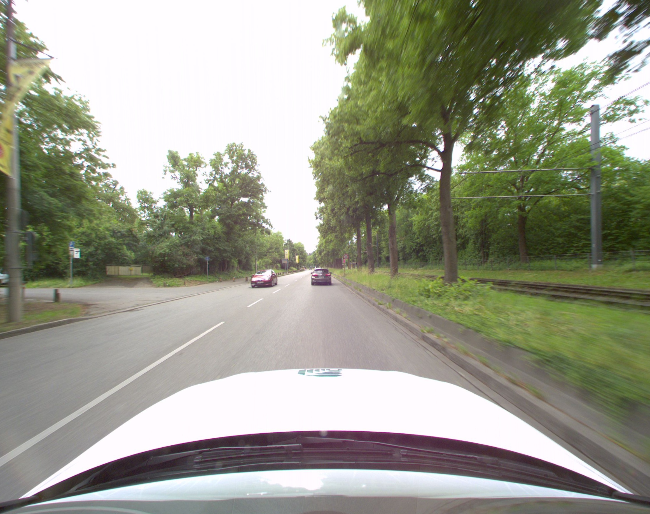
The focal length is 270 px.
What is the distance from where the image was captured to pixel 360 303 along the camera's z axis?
11429 millimetres

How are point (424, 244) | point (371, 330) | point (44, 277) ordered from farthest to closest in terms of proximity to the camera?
point (424, 244)
point (44, 277)
point (371, 330)

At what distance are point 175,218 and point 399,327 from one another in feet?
106

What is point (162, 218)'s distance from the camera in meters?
27.6

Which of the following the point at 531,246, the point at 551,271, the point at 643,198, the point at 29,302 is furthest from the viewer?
the point at 531,246

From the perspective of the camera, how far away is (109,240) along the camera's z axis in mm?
23900

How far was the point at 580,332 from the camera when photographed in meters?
4.03

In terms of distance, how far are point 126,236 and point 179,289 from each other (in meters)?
9.35

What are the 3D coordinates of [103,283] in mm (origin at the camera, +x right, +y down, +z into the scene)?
(-19545, 2266, 23216)

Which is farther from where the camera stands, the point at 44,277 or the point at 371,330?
the point at 44,277

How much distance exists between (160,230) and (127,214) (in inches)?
874

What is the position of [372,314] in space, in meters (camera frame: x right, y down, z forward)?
(1.51, 1.83, 8.75)

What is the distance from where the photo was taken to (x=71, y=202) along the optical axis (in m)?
12.1

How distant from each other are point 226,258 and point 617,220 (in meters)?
34.3

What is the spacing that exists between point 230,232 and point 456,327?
117 feet

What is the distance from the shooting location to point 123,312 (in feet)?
34.8

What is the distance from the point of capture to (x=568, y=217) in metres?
24.0

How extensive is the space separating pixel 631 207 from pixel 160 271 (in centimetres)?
3801

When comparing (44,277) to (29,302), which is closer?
(29,302)

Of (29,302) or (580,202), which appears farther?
(580,202)

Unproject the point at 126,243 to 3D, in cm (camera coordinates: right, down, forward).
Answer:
(-1904, -129, 2541)

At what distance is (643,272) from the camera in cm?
1527

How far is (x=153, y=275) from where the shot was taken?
87.1ft
